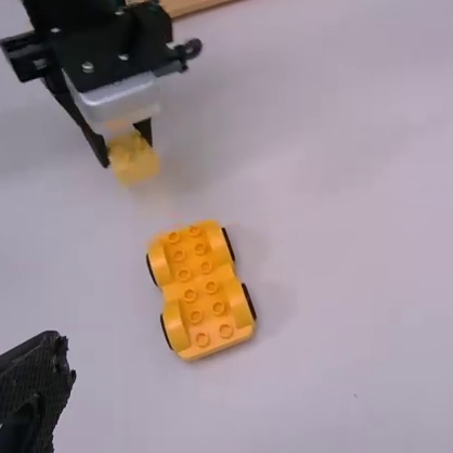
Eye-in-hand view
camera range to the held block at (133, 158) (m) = 0.317
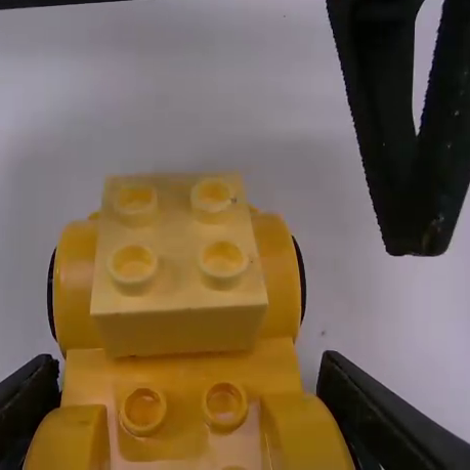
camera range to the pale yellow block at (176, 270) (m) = 0.076
